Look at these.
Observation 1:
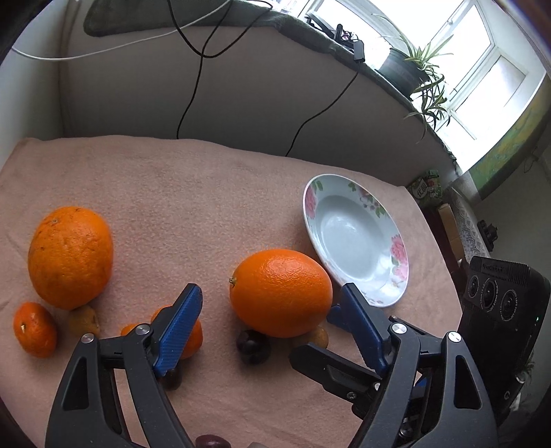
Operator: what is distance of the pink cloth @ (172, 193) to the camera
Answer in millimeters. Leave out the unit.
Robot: 183
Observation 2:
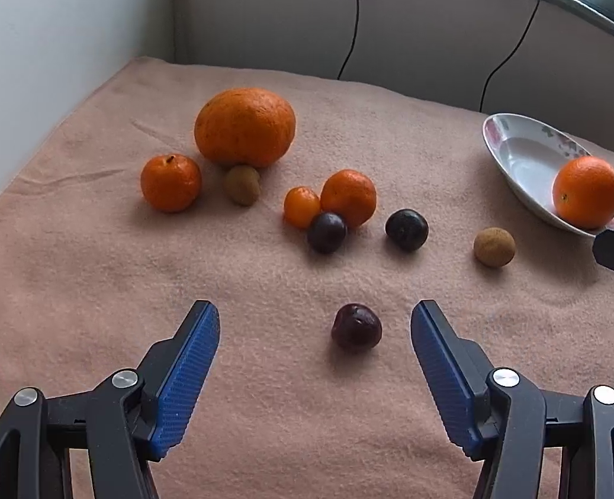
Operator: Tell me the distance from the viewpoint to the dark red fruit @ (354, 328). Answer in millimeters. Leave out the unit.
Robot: 170
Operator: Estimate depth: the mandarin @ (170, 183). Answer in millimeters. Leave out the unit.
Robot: 209
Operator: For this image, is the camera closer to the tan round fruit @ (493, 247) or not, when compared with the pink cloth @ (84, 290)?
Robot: no
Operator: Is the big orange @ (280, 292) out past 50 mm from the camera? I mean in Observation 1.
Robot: yes
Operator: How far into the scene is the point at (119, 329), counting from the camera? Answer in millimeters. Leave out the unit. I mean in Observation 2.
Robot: 165
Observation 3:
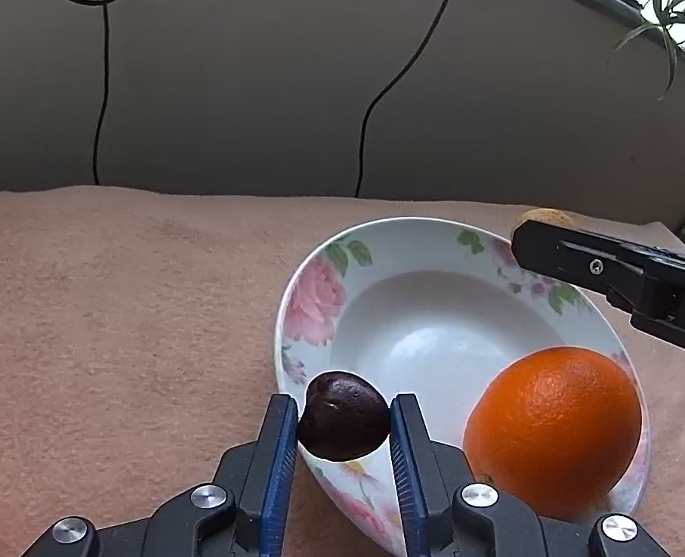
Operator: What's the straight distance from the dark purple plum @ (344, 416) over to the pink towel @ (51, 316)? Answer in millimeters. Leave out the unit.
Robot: 144
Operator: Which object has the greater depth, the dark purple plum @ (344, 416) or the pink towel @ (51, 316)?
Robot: pink towel
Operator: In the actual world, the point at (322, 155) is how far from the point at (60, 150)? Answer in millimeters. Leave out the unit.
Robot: 238
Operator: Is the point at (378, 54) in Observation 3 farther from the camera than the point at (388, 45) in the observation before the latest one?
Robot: no
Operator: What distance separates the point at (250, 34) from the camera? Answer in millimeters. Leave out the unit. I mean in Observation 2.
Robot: 458
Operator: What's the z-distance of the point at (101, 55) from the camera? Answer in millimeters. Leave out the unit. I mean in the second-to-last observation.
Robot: 291
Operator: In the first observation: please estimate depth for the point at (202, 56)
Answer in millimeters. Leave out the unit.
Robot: 197
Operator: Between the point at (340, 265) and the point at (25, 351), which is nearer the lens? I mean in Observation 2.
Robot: point at (25, 351)
